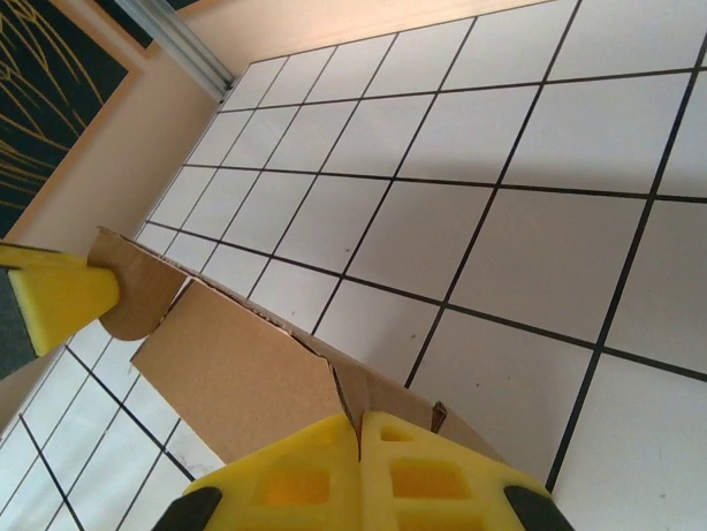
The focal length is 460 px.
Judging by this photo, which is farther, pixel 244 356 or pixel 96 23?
pixel 96 23

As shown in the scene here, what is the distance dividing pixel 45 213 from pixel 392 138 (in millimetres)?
525

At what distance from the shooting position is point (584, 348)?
0.25 m

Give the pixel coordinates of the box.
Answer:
(228,377)

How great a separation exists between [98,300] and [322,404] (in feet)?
0.36

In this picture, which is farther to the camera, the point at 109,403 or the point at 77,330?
the point at 109,403

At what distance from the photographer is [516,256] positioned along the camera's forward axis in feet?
0.99

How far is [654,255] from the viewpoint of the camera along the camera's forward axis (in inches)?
10.07

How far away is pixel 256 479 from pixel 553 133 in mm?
339

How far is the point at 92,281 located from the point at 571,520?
0.25 m

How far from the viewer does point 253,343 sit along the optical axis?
0.584 feet

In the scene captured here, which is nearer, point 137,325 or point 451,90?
point 137,325

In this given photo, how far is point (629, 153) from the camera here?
11.57 inches

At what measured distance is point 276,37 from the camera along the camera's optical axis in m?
0.64

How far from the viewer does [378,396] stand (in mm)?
101

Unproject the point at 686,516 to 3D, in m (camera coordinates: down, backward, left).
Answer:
(0.109, -0.196, -0.145)

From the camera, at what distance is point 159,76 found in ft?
2.38

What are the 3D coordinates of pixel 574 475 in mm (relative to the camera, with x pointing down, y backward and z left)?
(105, -226, -111)
